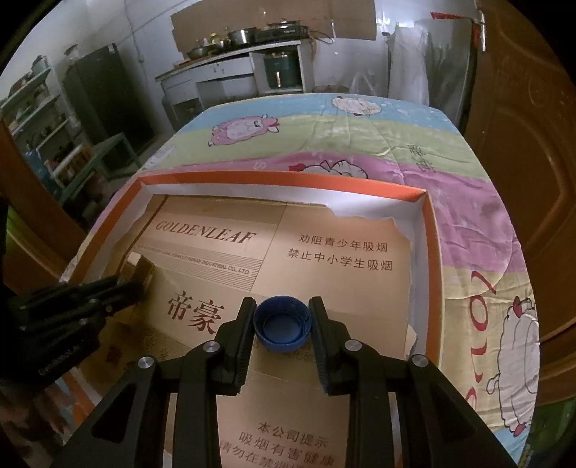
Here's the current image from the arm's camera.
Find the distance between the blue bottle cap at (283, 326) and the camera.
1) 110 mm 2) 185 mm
1
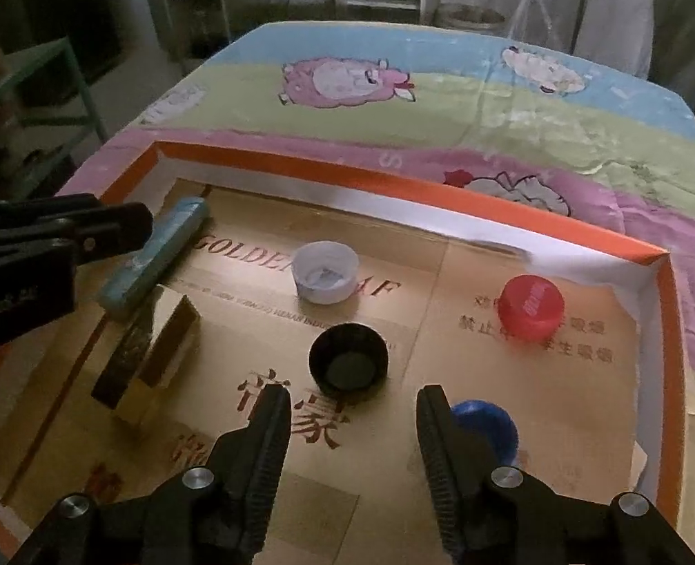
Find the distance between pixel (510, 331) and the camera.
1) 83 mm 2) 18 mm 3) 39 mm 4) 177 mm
4
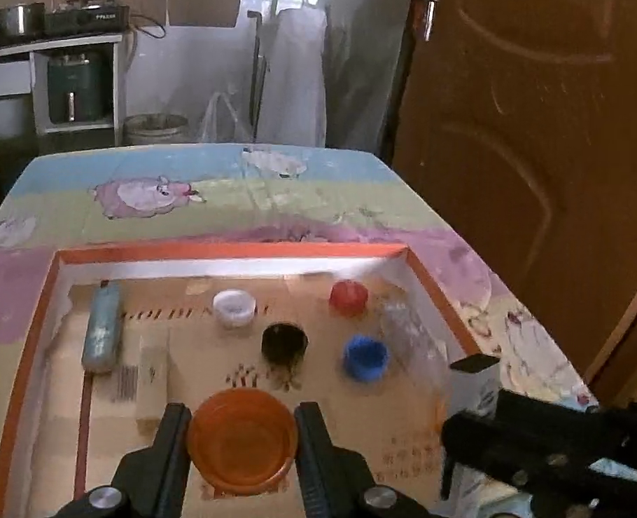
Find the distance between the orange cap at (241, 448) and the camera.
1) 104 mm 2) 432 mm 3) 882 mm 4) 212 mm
1
